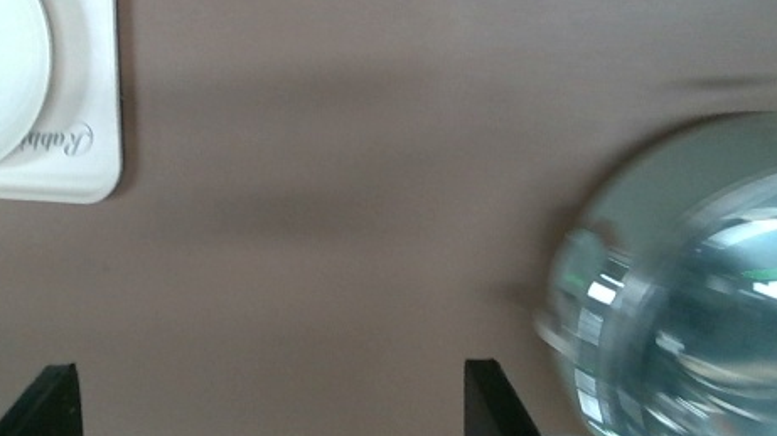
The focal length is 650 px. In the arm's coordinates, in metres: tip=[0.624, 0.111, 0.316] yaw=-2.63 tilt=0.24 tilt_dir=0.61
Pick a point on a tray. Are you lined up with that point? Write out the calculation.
Tray: at (91, 93)
Where the gripper would land: (402, 159)
Gap right in the image ≈ -0.240 m
Gap up in the image ≈ 0.046 m
Image right, in the arm's axes = (cos(yaw), sin(yaw)) = (cos(-2.63), sin(-2.63)) = (-0.872, -0.490)
Image up, in the arm's axes = (-sin(yaw), cos(yaw)) = (0.490, -0.872)
Move = gap right × image right + gap up × image up = -0.240 × (-0.872, -0.490) + 0.046 × (0.490, -0.872) = (0.232, 0.077) m
New position = tip + move = (0.624, 0.111) + (0.232, 0.077) = (0.856, 0.188) m
Length of the move = √(0.232² + 0.077²) = 0.244 m
Lined up (within 0.02 m)? 0.244 ≥ 0.02, so no
